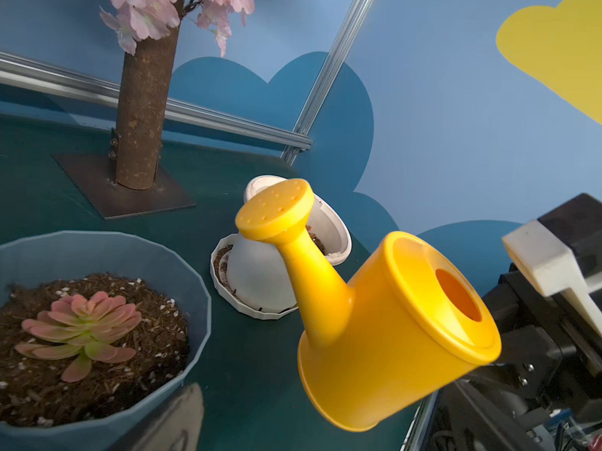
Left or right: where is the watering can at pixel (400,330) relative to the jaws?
right
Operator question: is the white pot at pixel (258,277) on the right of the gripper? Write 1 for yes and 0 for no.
0
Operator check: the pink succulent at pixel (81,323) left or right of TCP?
left
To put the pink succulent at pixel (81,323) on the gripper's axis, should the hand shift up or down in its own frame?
down
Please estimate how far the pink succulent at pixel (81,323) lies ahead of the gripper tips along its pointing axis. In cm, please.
7.1 centimeters
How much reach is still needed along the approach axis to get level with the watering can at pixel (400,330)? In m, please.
0.041 meters
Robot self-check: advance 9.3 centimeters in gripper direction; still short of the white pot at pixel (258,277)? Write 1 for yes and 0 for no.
1
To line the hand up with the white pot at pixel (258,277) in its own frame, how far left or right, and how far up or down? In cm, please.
left 8.9 centimeters, down 10.3 centimeters
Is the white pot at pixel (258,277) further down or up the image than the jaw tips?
up
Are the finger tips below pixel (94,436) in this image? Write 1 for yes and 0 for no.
0
